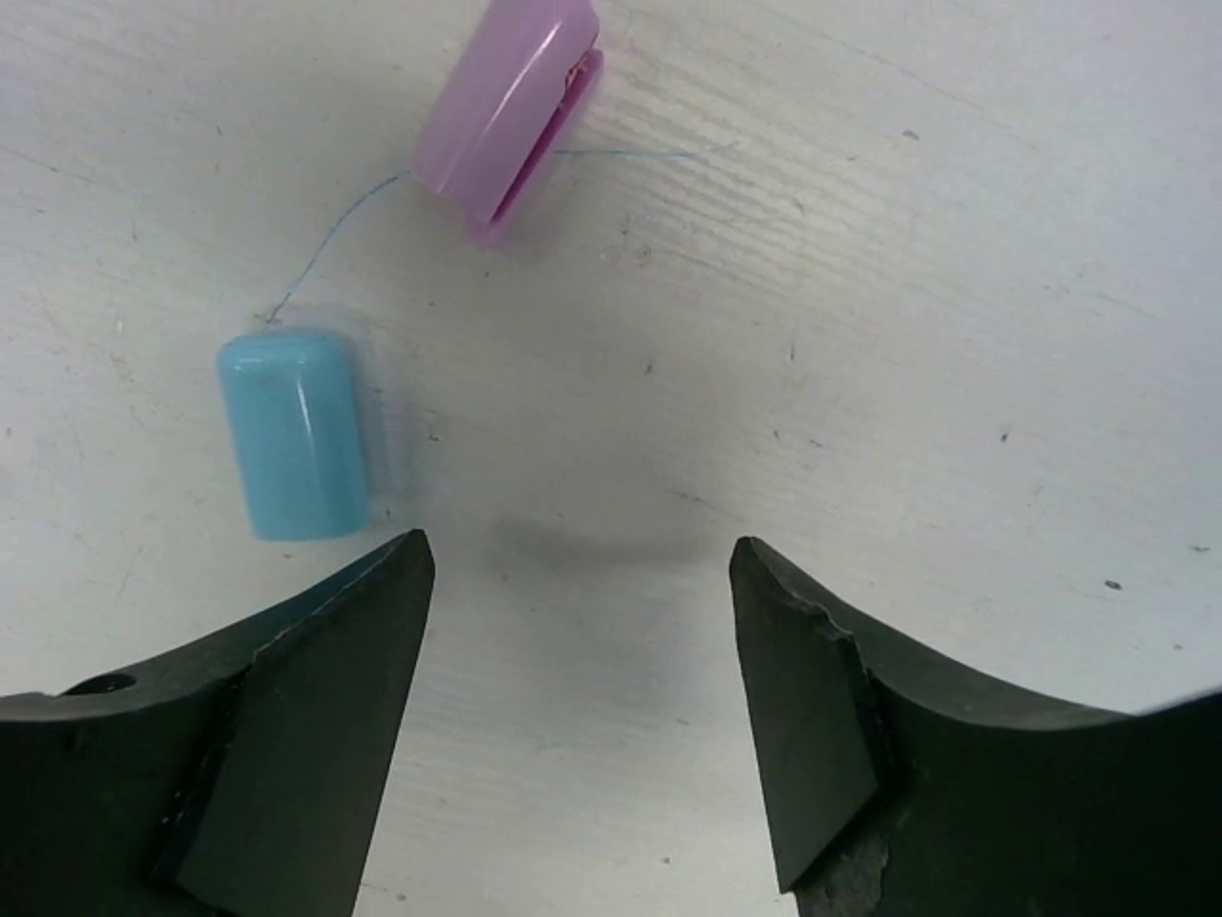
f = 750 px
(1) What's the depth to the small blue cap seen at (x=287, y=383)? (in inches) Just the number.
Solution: 5.5
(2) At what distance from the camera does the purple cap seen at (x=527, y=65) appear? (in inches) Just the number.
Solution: 4.7
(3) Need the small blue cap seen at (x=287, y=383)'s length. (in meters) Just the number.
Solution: 0.041
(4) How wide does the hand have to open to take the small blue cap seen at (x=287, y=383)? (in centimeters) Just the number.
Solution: 2.3
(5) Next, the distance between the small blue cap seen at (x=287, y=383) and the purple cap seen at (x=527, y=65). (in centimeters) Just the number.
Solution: 7.1
